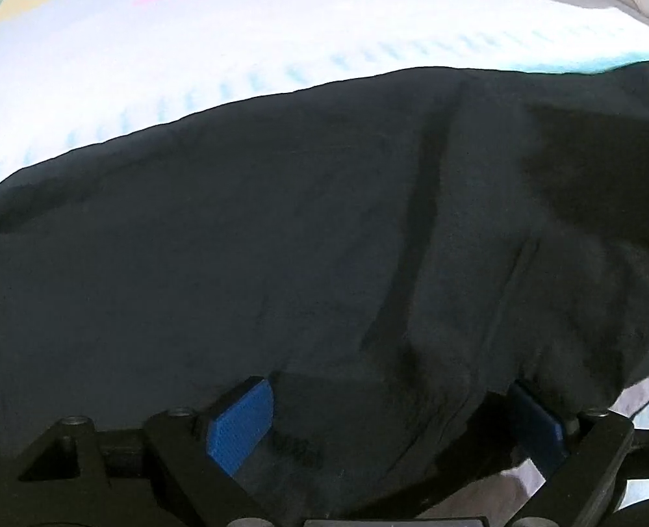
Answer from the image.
So which is further, point (572, 488) or point (88, 130)?
Answer:
Point (88, 130).
I want to know how far point (92, 89) is from the camera. In centimetres, please.
Answer:
It's about 27.4 cm away.
What is the distance between point (165, 271) and point (92, 89), measured point to point (centimetres)?
Answer:
The distance is about 19.0 cm.
How much distance lies between point (386, 510) and point (88, 130), point to point (centimetres)?
Answer:
roughly 24.4 cm
